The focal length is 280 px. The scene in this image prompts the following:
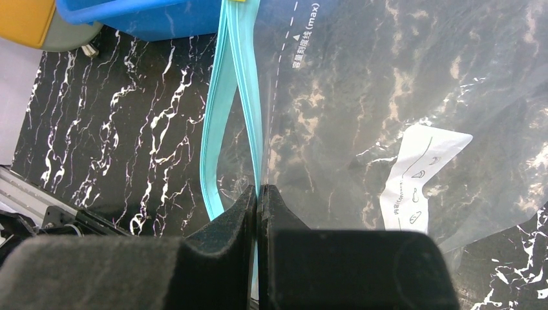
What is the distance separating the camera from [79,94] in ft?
1.740

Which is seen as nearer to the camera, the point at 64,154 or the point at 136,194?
the point at 136,194

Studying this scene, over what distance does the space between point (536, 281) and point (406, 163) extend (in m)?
0.161

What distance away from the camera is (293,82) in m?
0.377

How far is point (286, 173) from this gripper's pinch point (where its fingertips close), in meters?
0.220

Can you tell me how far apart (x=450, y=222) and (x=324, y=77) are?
0.731ft

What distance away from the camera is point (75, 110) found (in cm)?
53.1

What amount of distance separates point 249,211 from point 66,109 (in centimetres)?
59.6

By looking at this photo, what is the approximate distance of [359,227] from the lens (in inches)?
12.99

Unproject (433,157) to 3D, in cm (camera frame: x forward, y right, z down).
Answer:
(30.9, 17.7, 0.0)

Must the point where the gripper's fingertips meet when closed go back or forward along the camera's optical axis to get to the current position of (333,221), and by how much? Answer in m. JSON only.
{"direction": "forward", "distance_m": 0.192}

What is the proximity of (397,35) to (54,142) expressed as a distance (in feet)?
2.058

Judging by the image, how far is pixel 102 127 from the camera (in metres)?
0.500

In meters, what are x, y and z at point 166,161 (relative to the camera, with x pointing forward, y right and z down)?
(0.441, -0.170, 0.006)

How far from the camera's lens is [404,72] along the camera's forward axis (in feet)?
1.077

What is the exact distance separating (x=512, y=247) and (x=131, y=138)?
1.747 feet

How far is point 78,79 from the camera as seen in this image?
536mm

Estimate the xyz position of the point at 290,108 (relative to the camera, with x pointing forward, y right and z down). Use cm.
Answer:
(37.5, 2.2, -6.5)

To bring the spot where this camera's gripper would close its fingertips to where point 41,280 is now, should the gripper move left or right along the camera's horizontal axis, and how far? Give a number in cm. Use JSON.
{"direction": "left", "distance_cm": 1.7}

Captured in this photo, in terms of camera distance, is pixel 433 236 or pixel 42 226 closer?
pixel 433 236

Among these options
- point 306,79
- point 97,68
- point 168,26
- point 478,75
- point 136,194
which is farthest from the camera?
point 97,68

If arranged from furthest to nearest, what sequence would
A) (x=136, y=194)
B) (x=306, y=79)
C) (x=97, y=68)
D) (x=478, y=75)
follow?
1. (x=97, y=68)
2. (x=136, y=194)
3. (x=306, y=79)
4. (x=478, y=75)

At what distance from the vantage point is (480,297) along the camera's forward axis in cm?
28.2

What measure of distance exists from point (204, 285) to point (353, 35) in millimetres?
369

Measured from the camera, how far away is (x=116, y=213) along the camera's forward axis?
46.9cm

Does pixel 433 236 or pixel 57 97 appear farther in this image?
pixel 57 97

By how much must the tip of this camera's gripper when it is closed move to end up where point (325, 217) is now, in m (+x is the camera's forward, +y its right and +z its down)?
(0.196, 0.071, 0.057)
